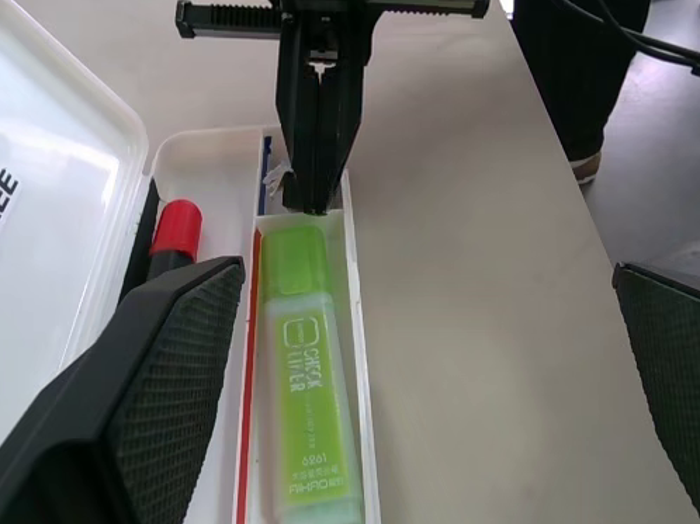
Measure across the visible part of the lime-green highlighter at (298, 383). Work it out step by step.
Physical size ≈ 2.4 cm
Opposite edges: (270, 385), (343, 380)
Size in pixels = √((343 − 270)² + (385 − 380)²) = 73 px
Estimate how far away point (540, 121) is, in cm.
28.5
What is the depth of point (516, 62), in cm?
32.3
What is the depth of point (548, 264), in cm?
22.0
